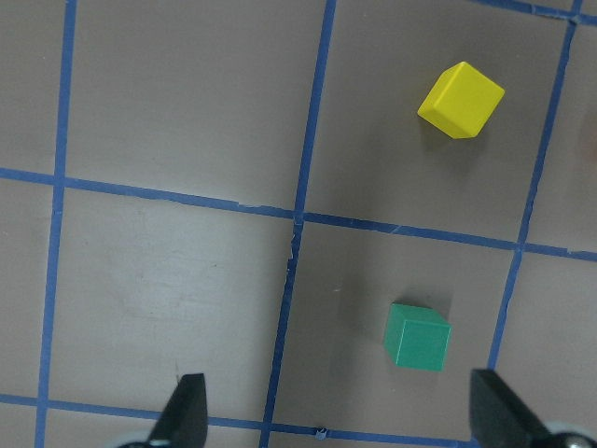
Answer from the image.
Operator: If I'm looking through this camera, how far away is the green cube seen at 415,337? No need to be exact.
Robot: 17 inches
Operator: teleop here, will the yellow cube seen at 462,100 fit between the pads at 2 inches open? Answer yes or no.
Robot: No
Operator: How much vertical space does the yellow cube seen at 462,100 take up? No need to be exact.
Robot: 2 inches
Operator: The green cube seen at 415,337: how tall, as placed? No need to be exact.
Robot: 2 inches
